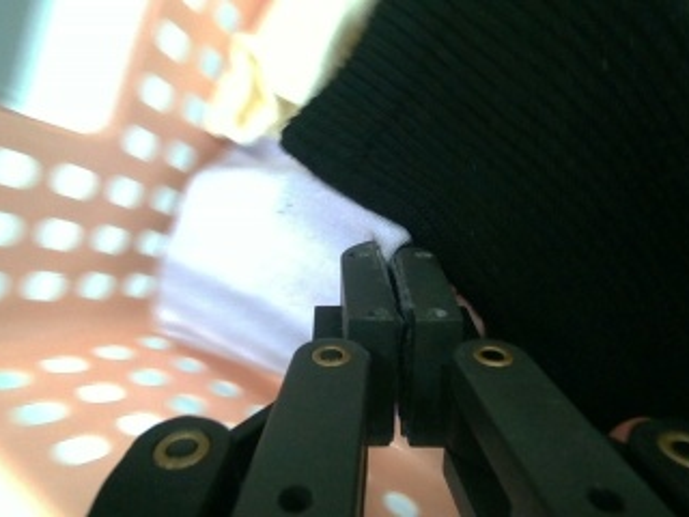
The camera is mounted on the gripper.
[INFO] the surface at x=244, y=182 distance from lens: 15.8 cm
[INFO] nearer to lens (the surface at x=274, y=95 / the surface at x=560, y=220): the surface at x=560, y=220
[INFO] camera depth of the surface at x=408, y=141: 12.7 cm
[INFO] range to the surface at x=145, y=481: 5.2 cm
[INFO] the surface at x=306, y=367 camera distance: 6.9 cm
[INFO] the surface at x=291, y=281 camera depth: 15.5 cm
[INFO] true distance the surface at x=244, y=182 to the surface at x=274, y=95: 3.1 cm
